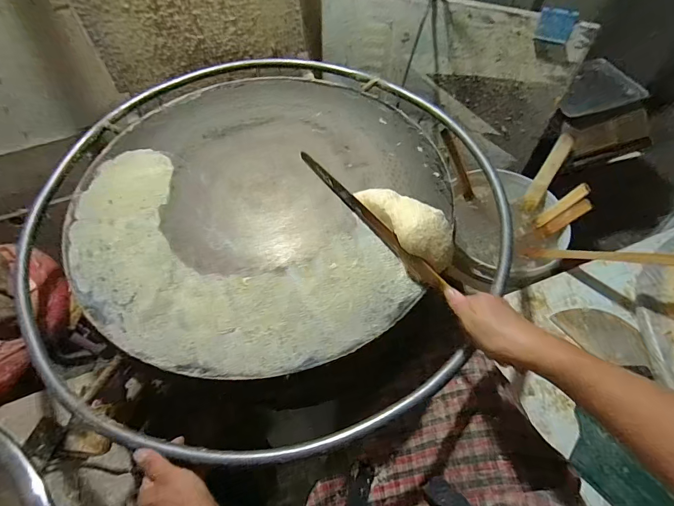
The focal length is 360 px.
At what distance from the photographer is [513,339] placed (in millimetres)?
388

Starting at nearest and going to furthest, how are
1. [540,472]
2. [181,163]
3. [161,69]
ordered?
[540,472]
[181,163]
[161,69]

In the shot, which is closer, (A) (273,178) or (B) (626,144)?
(A) (273,178)

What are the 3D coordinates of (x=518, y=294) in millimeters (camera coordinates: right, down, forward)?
(358, 82, 711)

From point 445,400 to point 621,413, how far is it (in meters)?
0.264

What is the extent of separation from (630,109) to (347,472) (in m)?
1.436

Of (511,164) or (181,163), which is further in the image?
(511,164)

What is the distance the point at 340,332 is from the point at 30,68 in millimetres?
929

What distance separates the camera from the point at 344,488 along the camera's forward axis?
53.6cm

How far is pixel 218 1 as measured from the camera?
0.840 m

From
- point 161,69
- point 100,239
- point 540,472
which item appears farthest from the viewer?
point 161,69

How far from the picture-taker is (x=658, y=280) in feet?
2.214

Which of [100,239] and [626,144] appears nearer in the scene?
[100,239]

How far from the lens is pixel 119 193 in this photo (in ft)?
2.027

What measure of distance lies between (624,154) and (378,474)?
4.596 feet

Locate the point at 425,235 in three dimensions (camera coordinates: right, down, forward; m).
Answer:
(0.120, -0.023, 0.488)

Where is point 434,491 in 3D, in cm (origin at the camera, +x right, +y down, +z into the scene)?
(13.2, 32.1, 48.5)

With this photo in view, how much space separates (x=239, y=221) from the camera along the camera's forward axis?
1.917 feet

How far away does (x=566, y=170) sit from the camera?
4.685 feet

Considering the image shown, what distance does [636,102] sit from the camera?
3.924 ft

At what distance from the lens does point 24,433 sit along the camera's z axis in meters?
0.657

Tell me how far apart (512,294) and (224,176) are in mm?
593

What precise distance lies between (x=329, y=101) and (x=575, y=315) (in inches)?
25.37
